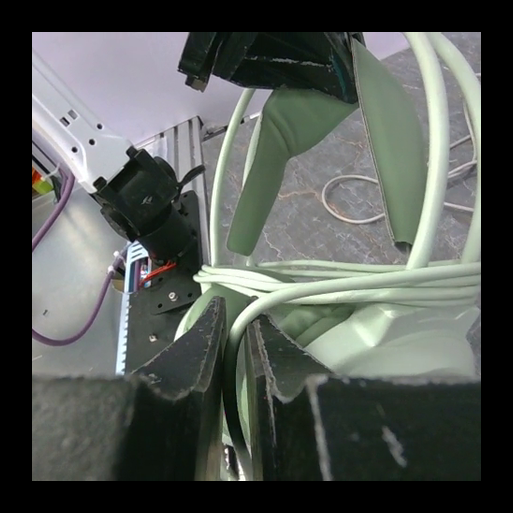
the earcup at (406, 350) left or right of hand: Right.
